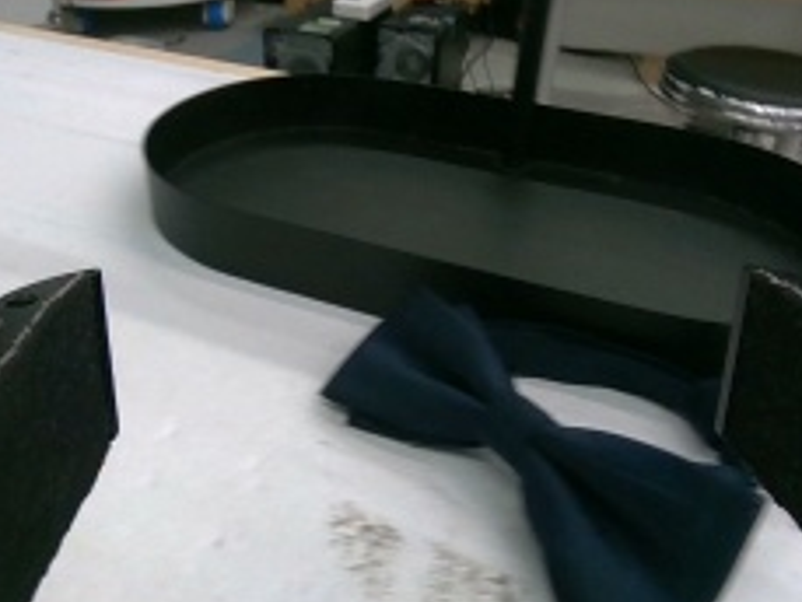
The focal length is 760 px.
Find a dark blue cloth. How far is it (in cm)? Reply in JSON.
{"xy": [642, 516], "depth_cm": 17.2}
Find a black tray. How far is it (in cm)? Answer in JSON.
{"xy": [344, 187], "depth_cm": 35.3}
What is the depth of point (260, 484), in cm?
20.6
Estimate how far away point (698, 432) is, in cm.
22.5
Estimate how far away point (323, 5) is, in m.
1.72
